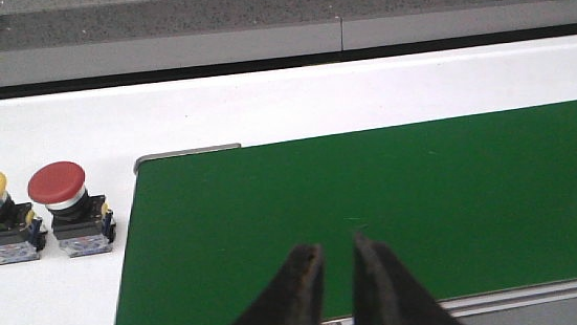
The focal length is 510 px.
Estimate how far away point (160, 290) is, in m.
0.310
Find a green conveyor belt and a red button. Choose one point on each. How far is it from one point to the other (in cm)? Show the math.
Green conveyor belt: at (552, 192), depth ≈ 34.9 cm
Red button: at (57, 181), depth ≈ 36.6 cm
Gap across the image ≈ 34.3 cm
Depth gap = 36.6 - 34.9 = 1.7 cm
Straight-line distance = sqrt(gap across the image^2 + depth gap^2) = sqrt(34.3^2 + 1.7^2) = 34.3 cm
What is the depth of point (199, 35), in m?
0.531
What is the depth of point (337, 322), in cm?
29.3
